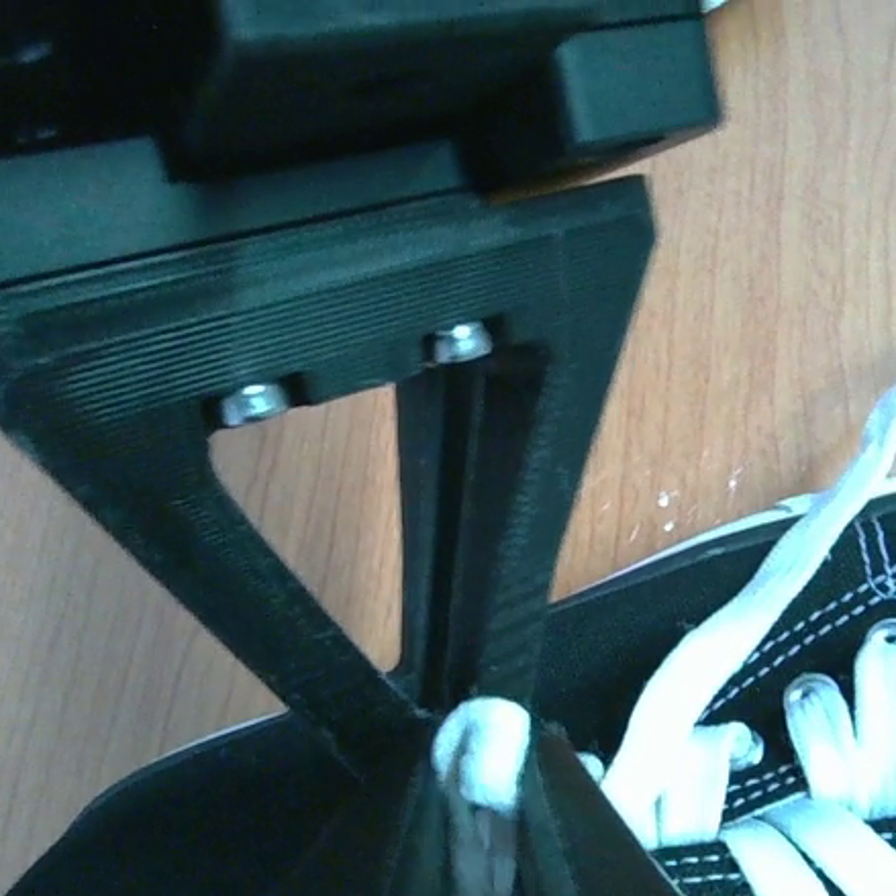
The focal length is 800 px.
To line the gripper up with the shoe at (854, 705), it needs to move 6.2 centimeters to the right.
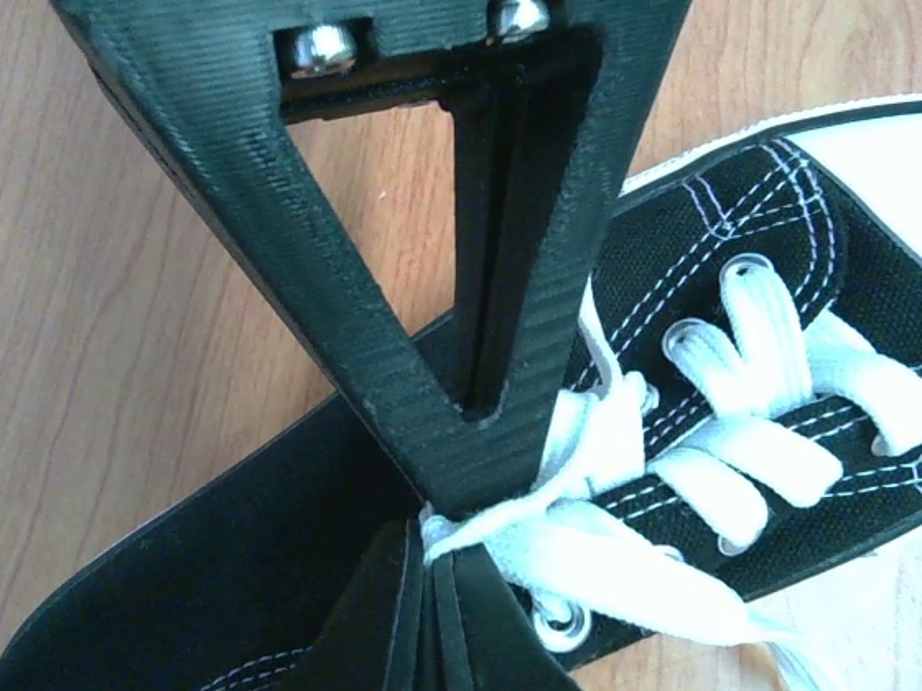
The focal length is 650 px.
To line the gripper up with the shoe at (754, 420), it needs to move 5.4 centimeters to the right.
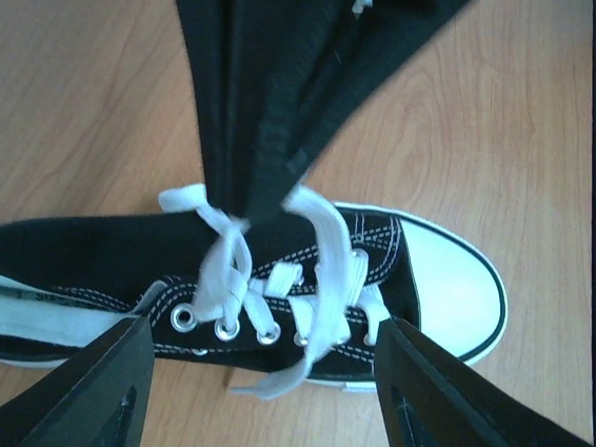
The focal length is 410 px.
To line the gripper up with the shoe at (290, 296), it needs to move 1.1 centimeters to the right.
